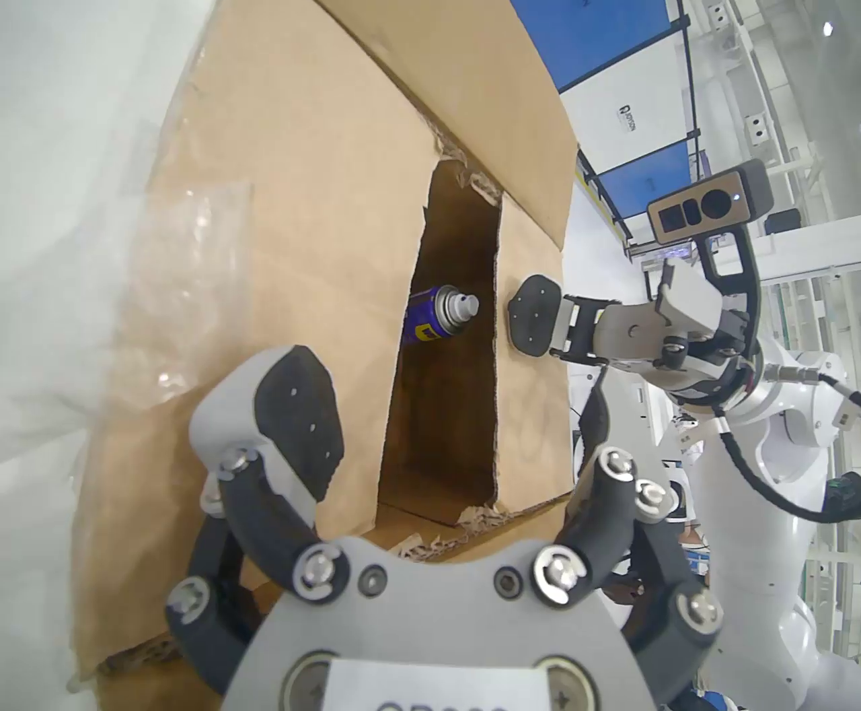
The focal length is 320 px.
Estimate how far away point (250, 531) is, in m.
0.07
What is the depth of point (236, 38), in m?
0.10
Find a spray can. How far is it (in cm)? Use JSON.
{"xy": [438, 312], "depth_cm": 26.2}
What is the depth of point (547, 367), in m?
0.28
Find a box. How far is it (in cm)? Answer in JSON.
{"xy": [405, 147], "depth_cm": 17.1}
